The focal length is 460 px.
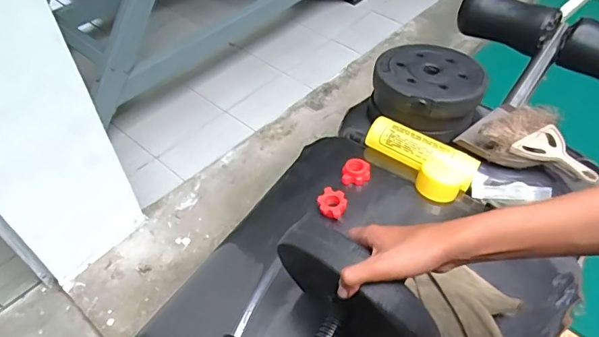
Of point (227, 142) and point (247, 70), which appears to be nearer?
point (227, 142)

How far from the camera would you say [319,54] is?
236.6 centimetres

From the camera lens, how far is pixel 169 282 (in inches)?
49.49

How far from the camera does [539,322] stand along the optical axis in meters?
0.594

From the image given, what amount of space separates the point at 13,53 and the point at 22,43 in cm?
2.6

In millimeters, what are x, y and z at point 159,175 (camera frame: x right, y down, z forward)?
(-568, 29, 1874)

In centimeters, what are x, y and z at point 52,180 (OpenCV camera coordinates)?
(-56.8, 2.7, 106.6)

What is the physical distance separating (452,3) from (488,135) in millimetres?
1684

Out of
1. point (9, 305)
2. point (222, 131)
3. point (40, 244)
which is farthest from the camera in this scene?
point (222, 131)

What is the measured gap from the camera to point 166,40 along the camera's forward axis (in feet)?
8.308

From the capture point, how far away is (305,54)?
7.709 feet

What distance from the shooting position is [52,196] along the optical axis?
1085 mm

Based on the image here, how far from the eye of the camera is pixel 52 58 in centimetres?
90.4

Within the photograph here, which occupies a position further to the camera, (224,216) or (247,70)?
(247,70)

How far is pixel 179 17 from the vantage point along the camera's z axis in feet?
8.143

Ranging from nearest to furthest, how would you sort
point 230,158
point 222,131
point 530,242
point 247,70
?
point 530,242, point 230,158, point 222,131, point 247,70

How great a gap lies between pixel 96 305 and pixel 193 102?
117.0cm

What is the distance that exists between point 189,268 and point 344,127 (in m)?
0.669

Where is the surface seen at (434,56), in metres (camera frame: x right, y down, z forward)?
(0.243, -0.203, 0.836)

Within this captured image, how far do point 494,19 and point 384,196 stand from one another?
0.704 m

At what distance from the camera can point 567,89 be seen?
5.669ft

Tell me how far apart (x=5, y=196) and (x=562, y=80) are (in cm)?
180.4
